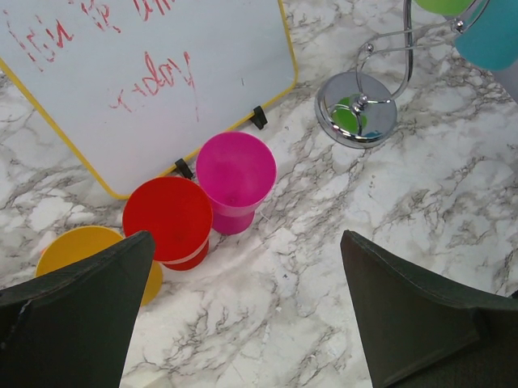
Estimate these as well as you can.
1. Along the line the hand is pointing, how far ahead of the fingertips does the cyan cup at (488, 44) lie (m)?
0.305m in the pointing direction.
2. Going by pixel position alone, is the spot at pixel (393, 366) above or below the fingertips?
In the photo, the spot at pixel (393, 366) is below the fingertips.
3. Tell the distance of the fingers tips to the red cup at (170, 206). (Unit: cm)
approx 21.9cm
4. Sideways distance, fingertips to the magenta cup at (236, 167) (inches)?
I'd say 1.0in left.
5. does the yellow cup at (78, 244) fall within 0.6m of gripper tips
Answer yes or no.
Yes.
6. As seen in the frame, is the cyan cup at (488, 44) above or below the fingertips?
The cyan cup at (488, 44) appears above the fingertips in the frame.
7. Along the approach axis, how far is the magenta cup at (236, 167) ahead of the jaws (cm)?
About 20.2cm along the axis.
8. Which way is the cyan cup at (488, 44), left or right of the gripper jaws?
For the cyan cup at (488, 44), it's right.
